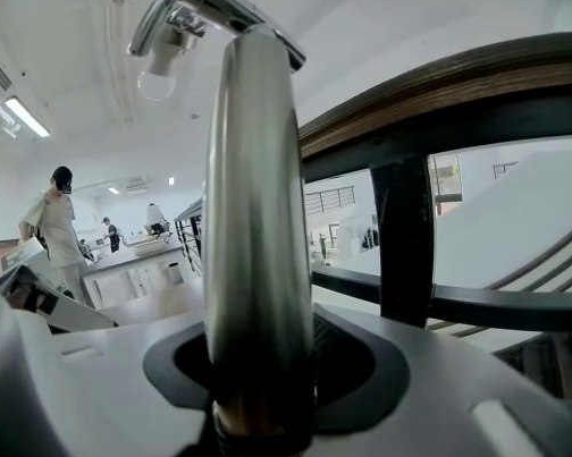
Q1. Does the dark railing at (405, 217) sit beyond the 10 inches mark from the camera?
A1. no

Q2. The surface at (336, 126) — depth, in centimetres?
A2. about 16.7 centimetres

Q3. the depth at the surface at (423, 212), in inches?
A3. about 5.4 inches

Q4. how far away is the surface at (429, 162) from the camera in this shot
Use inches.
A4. about 5.0 inches

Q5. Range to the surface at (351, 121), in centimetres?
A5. about 15.3 centimetres

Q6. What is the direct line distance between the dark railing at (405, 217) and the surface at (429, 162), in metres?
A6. about 0.056 metres

